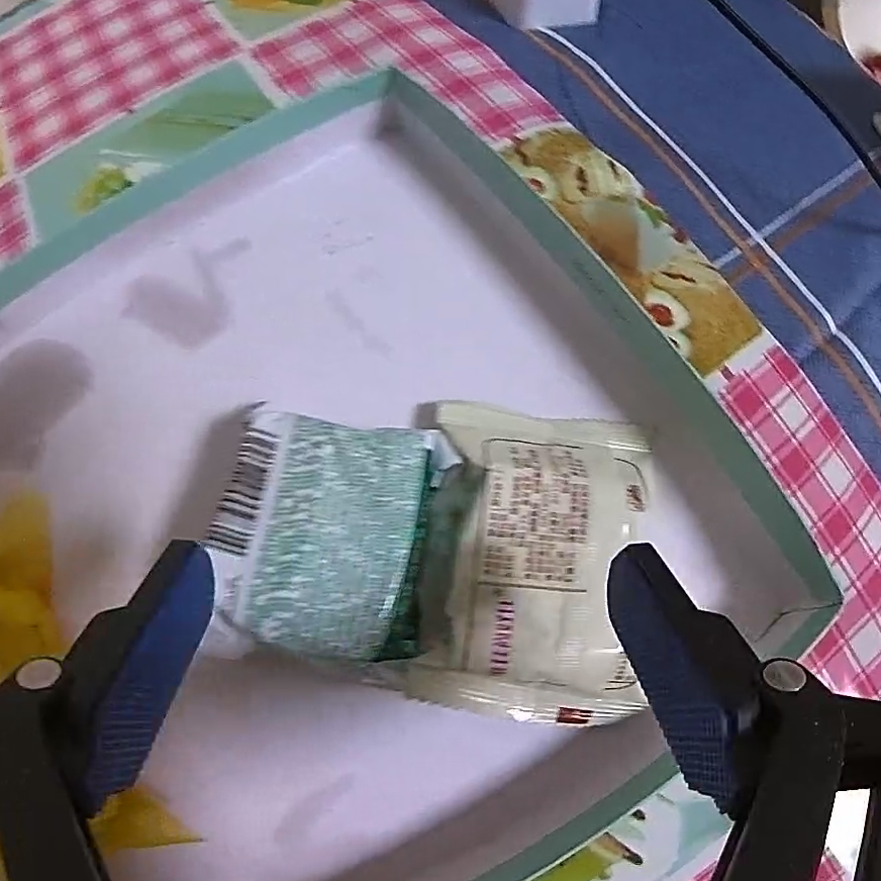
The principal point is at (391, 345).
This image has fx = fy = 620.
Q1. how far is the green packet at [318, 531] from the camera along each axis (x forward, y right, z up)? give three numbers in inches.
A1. 5.7, -0.8, -1.4

